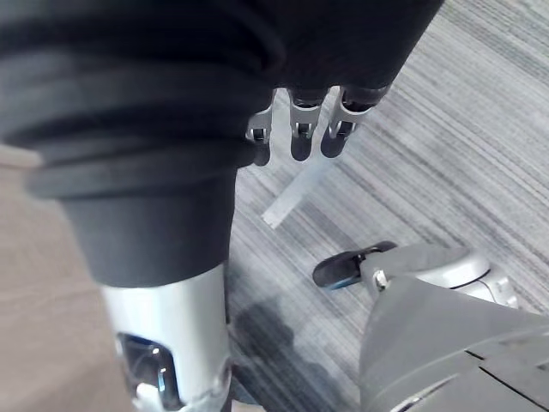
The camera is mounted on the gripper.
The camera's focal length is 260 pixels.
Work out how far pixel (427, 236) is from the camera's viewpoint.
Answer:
53.2cm
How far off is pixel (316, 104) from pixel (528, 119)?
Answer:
62.6cm
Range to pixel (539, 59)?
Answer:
50.6cm
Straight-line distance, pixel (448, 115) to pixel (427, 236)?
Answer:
25.5cm
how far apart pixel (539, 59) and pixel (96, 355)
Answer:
91.7cm
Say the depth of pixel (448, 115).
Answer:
54.0cm
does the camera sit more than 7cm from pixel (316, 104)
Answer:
yes
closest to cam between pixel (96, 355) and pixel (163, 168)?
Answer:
pixel (163, 168)
